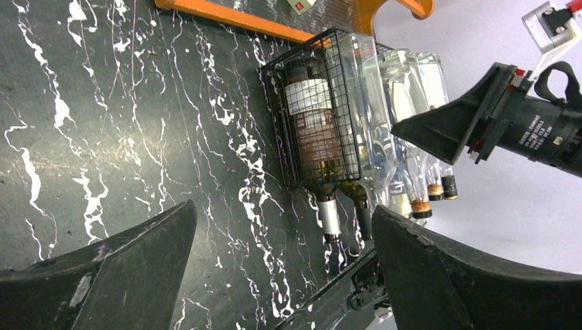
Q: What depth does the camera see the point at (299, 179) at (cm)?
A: Roughly 47.2 cm.
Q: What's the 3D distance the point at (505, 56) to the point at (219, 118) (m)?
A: Best guess: 0.646 m.
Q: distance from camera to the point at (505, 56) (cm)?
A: About 64.6 cm from the camera.
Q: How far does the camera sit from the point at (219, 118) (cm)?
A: That's 41.4 cm.
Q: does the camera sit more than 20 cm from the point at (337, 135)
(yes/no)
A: Yes.
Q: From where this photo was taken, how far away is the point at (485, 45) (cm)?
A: 66.3 cm, roughly.
